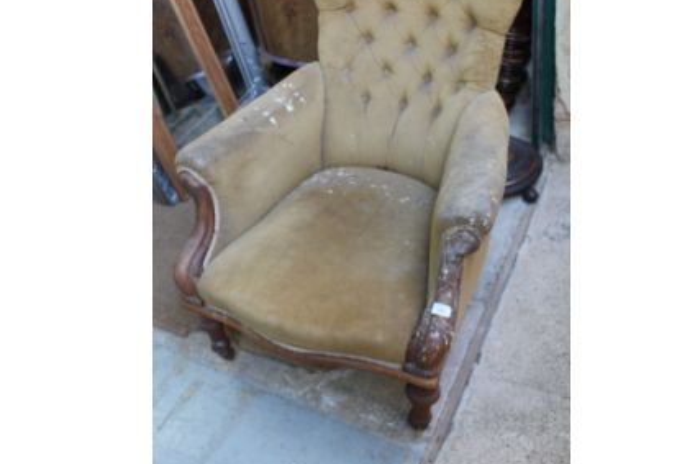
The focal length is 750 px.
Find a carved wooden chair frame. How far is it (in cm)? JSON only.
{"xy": [420, 341], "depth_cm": 141.4}
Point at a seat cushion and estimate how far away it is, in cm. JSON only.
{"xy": [333, 266], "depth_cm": 156.7}
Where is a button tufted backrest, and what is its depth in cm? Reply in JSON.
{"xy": [408, 33], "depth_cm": 177.0}
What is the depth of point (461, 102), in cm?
172.7
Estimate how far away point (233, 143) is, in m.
1.681
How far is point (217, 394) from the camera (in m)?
1.815
